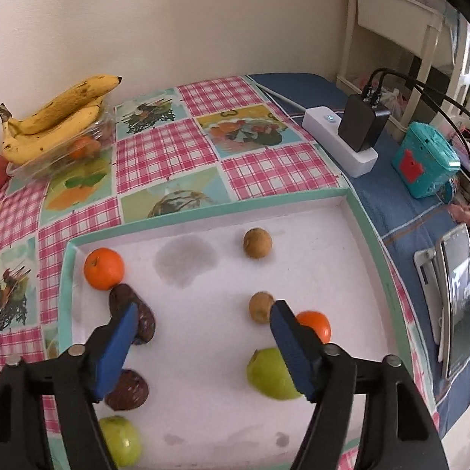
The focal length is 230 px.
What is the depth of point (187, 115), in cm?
32.3
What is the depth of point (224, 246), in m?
0.216
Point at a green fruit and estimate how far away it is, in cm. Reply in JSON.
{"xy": [269, 377], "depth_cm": 13.3}
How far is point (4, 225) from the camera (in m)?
0.270
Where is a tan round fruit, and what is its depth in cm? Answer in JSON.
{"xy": [256, 241], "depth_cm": 19.1}
